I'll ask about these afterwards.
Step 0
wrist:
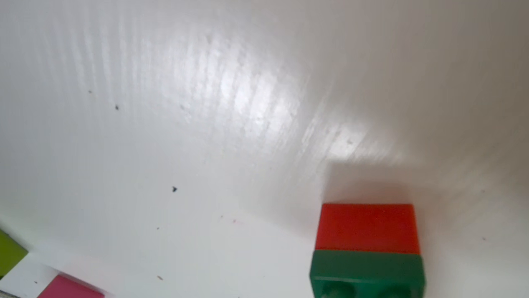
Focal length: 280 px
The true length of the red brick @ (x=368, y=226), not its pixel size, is 1.2 inches.
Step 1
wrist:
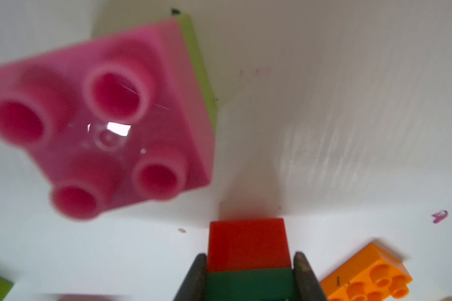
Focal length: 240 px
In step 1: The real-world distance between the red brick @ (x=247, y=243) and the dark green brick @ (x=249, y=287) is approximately 0.6 inches.
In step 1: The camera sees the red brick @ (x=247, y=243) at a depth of 3.6 inches.
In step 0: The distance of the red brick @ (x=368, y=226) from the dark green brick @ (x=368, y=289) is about 0.8 inches.
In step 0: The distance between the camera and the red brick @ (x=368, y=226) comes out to 3.6 inches.
